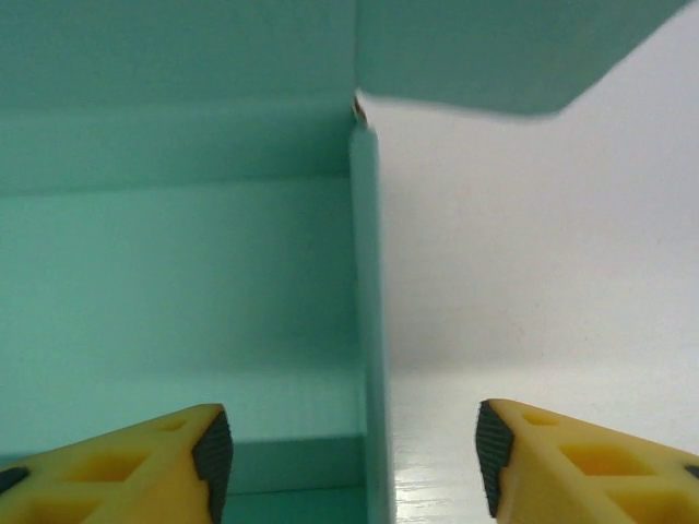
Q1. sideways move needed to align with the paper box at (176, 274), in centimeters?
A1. Probably 5.7cm left.

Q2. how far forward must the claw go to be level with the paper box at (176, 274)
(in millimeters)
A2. Still 52mm.

